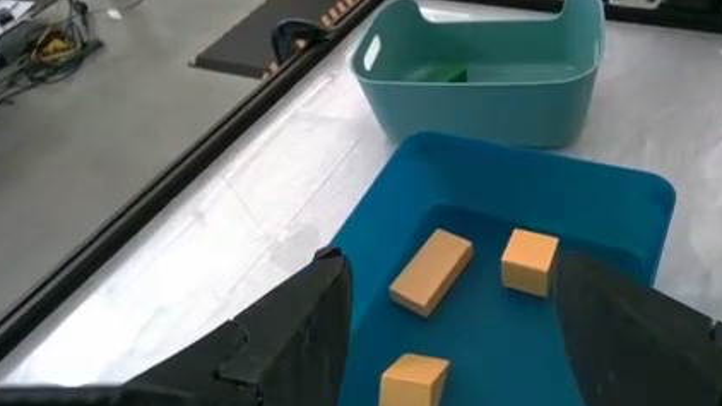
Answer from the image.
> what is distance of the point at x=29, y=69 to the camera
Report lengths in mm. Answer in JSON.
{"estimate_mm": 2840}
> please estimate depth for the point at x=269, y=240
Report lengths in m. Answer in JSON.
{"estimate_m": 0.463}
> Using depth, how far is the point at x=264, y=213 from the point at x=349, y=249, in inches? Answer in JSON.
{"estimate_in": 5.4}
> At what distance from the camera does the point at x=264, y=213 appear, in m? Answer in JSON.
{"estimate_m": 0.487}
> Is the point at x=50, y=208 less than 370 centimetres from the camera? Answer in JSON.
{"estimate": true}
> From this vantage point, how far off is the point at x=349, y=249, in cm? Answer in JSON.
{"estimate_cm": 37.6}
